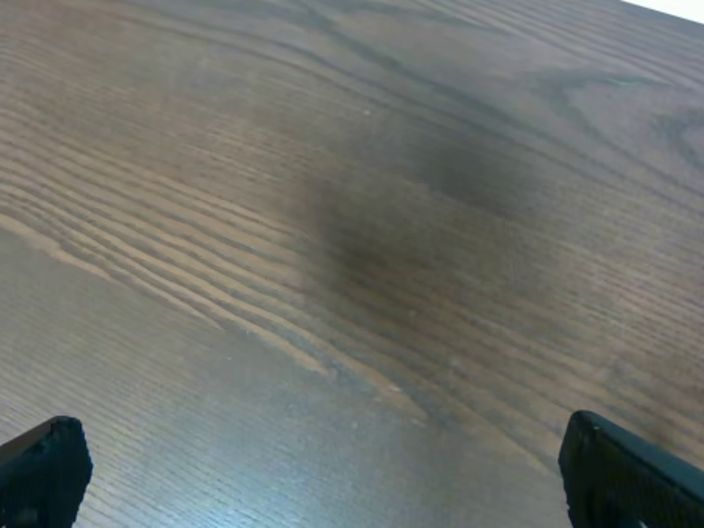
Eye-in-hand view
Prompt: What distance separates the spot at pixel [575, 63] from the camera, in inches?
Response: 15.1in or so.

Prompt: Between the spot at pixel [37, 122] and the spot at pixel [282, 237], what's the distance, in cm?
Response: approx 20.8cm

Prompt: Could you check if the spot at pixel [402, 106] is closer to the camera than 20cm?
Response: no

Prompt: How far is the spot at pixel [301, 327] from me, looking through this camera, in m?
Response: Estimated at 0.315m.

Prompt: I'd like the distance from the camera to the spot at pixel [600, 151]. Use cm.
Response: I'd say 36.1cm.

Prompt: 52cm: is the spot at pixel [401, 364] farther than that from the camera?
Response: no

